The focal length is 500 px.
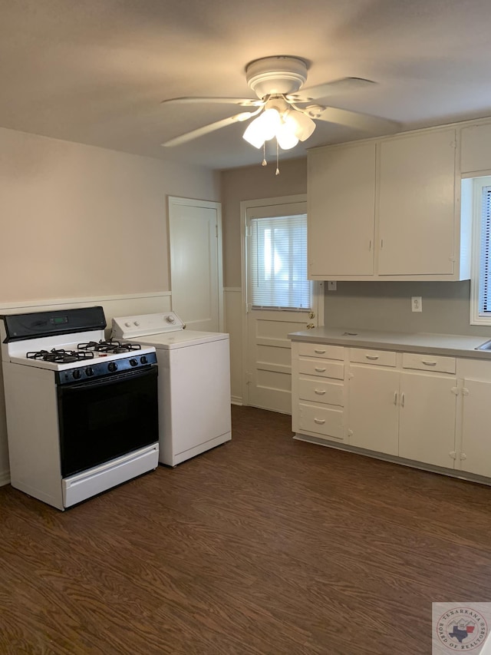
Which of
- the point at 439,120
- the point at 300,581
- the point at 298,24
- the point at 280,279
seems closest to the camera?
the point at 298,24

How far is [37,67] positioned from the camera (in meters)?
2.34

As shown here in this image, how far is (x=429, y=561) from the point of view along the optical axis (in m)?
2.49

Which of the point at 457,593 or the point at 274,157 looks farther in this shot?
the point at 274,157

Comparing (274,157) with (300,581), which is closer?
(300,581)

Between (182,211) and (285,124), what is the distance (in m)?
2.47

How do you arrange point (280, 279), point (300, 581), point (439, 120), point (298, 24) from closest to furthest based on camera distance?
point (298, 24)
point (300, 581)
point (439, 120)
point (280, 279)

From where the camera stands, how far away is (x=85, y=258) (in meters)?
3.92

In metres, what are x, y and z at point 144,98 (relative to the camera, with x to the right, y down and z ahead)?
(-0.56, -1.27, 2.80)

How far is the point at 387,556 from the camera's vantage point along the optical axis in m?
2.55

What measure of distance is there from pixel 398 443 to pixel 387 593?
146 cm

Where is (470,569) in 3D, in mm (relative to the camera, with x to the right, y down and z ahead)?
(1083, 1163, 2420)

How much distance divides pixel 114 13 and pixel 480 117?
250 cm

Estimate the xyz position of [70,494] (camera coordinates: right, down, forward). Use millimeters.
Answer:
(-1060, 1007, 3043)

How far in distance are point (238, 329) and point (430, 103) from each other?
2.88m

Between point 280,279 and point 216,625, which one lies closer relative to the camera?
point 216,625

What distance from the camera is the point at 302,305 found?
15.4 ft

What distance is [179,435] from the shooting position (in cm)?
371

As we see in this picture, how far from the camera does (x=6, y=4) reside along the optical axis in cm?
177

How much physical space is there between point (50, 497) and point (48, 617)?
1.03 meters

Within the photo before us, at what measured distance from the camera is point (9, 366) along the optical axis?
328 cm

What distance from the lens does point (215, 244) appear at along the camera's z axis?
5117 millimetres

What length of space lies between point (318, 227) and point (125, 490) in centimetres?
248
